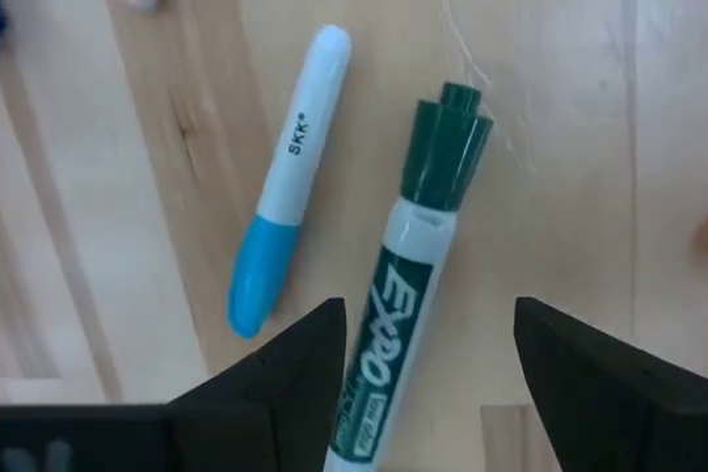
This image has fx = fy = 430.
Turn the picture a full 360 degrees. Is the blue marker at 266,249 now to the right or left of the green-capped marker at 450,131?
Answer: Left
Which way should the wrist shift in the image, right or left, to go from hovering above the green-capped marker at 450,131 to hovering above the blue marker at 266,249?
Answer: Left
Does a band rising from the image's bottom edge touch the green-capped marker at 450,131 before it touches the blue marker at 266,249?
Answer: No
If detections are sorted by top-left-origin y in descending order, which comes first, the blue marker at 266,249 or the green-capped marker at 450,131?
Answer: The blue marker
